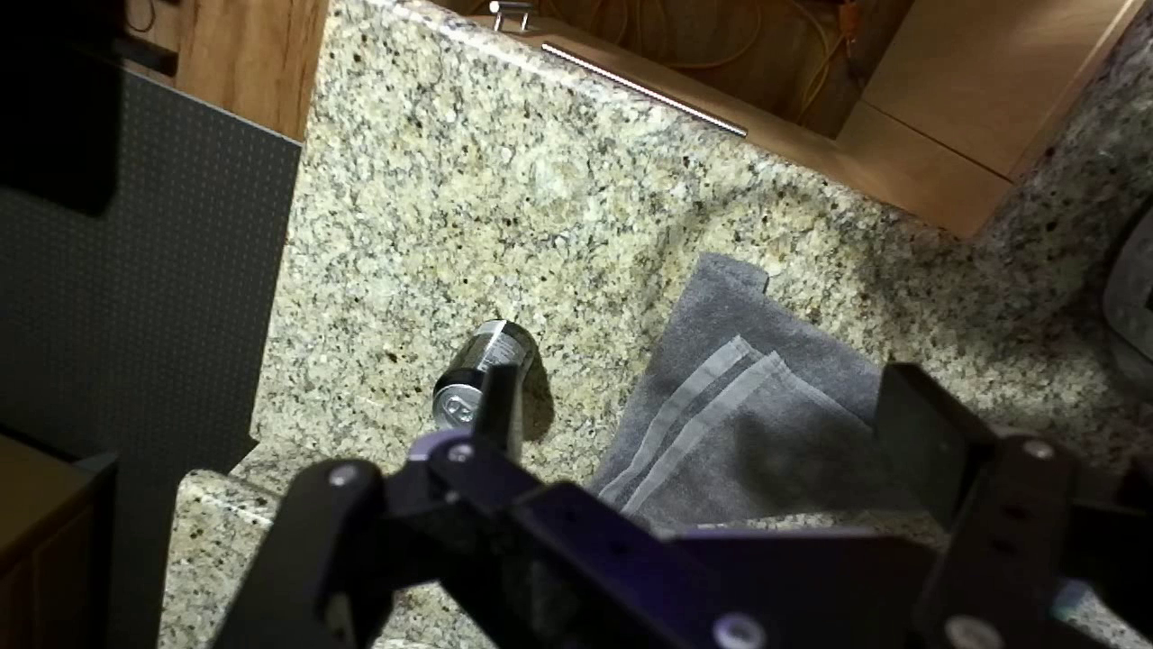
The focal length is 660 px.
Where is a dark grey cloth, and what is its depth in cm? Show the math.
Pixel: (742, 444)
Endpoints: (646, 368), (909, 498)
Size in the image = √((909 - 646)² + (498 - 368)²) = 293 px
True size ≈ 27.8 cm
Distance = focal length × true size / size in the image = 660 × 27.8 / 293 = 62.6 cm
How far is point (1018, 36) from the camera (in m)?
0.651
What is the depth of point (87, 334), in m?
1.817
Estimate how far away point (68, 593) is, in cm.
207.4
